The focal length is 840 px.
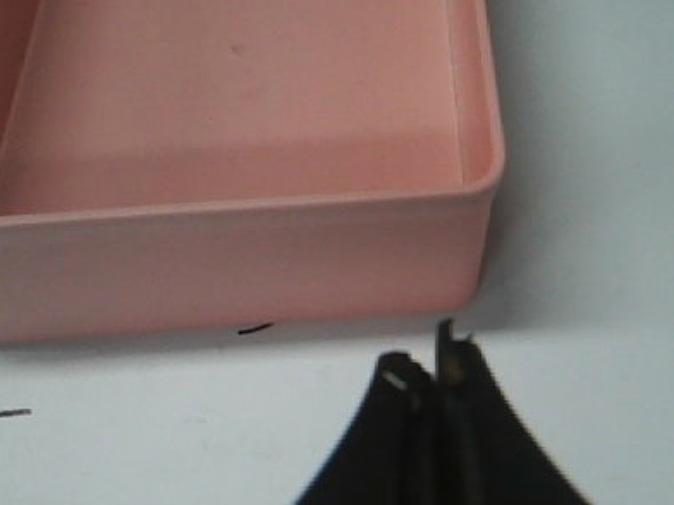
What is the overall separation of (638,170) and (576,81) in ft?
0.190

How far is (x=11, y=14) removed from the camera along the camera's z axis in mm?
433

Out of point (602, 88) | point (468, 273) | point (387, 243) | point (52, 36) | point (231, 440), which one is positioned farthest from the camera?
point (52, 36)

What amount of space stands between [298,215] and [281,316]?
86 mm

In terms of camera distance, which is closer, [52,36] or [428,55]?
[428,55]

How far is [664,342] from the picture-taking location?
0.328 meters

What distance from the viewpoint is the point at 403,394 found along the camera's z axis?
3.90 inches

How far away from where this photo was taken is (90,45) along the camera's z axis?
0.444 m

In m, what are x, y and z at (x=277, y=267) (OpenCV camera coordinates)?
(-0.021, 0.005, 0.303)

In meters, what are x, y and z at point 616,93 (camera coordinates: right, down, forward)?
(0.133, -0.076, 0.391)

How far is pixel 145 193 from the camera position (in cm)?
39.4

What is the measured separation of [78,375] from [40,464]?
3.5cm

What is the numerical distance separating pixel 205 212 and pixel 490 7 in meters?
0.234

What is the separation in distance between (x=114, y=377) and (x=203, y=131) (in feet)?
0.401

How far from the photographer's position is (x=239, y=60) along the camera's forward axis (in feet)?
1.400

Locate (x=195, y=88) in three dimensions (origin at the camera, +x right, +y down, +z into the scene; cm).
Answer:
(-7.0, -8.1, 42.1)

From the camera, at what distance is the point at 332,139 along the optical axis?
0.395 m

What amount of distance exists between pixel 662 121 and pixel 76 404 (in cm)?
28.1

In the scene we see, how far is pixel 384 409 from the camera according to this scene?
9.6 cm

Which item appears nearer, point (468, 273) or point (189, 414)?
point (468, 273)

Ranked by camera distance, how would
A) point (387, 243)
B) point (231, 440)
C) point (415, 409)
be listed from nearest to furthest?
point (415, 409)
point (387, 243)
point (231, 440)

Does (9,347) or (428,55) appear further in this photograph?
(428,55)

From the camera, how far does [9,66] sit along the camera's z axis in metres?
0.429
